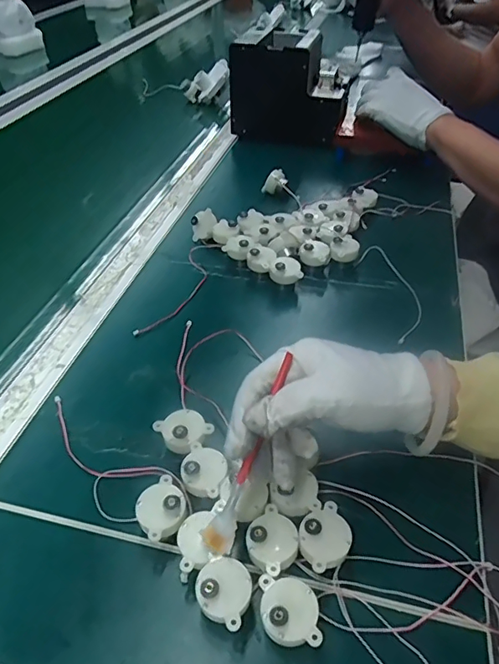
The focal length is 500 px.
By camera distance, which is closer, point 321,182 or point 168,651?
point 168,651

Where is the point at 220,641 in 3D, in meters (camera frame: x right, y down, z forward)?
(-0.017, 0.180, 0.290)

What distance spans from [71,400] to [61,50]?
1757mm

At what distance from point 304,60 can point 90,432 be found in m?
0.609

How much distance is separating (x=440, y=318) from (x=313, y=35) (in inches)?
20.40

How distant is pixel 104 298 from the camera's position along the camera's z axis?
20.89 inches

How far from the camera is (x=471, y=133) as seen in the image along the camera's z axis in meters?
0.623

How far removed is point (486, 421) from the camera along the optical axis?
0.321 metres

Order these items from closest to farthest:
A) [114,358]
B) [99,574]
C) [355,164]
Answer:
1. [99,574]
2. [114,358]
3. [355,164]

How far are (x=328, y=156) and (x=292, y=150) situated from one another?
0.063 meters

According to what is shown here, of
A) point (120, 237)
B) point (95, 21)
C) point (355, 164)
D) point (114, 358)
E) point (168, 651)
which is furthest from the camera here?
point (95, 21)

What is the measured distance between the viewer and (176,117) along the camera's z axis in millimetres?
1008

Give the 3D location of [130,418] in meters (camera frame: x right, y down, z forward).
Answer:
(-0.098, 0.071, 0.412)

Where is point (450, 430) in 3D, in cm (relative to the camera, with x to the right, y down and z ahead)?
(13.1, 6.4, 32.6)

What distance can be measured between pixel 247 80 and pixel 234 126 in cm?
7.3

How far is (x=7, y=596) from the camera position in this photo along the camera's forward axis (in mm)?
310

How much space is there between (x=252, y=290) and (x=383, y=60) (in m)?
0.850

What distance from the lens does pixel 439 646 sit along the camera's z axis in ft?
0.937

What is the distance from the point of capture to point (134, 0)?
2.069m

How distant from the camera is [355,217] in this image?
592mm

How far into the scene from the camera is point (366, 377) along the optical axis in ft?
0.992

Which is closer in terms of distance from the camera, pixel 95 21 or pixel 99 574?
pixel 99 574
